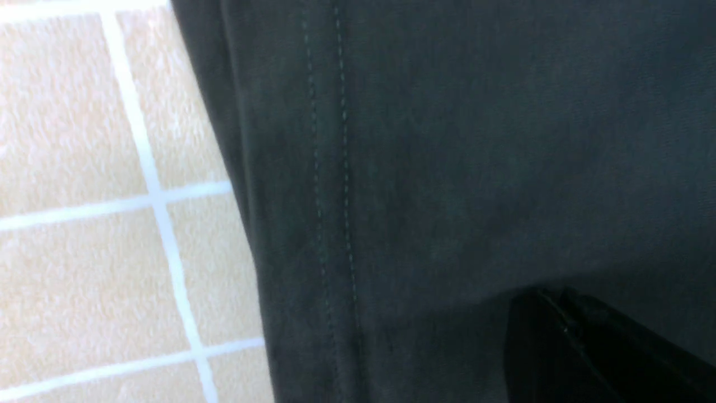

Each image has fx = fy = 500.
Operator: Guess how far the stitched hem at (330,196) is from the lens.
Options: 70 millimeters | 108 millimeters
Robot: 108 millimeters
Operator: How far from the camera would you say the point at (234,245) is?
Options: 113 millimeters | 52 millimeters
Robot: 113 millimeters
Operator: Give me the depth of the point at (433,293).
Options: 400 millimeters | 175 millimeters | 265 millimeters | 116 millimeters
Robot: 116 millimeters
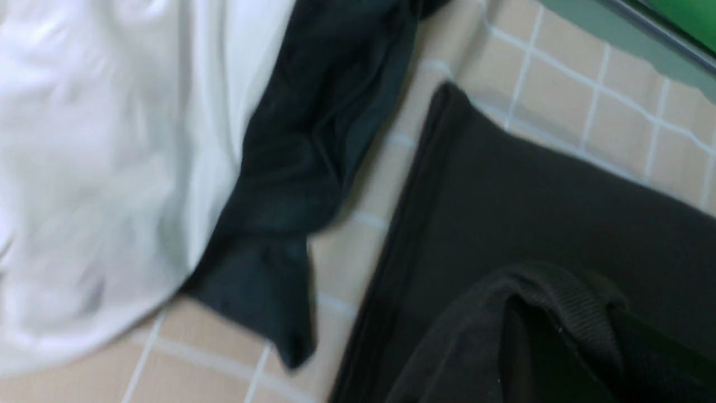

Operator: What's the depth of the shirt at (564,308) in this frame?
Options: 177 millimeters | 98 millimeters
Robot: 98 millimeters
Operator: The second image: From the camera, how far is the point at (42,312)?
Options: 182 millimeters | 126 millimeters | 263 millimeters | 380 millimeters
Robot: 182 millimeters
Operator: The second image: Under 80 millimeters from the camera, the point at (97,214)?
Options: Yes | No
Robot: No
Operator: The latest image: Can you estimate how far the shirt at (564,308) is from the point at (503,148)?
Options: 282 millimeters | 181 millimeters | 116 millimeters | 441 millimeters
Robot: 181 millimeters
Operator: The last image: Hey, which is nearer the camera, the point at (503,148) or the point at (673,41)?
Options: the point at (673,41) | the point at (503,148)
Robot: the point at (503,148)
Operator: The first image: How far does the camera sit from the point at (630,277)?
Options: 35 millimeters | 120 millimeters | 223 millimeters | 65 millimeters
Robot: 120 millimeters
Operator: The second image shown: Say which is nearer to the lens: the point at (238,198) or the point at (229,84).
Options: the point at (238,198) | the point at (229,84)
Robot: the point at (229,84)
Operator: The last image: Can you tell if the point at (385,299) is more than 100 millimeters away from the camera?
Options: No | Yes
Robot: Yes
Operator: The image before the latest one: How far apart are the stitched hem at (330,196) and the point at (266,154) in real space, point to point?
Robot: 16 millimeters
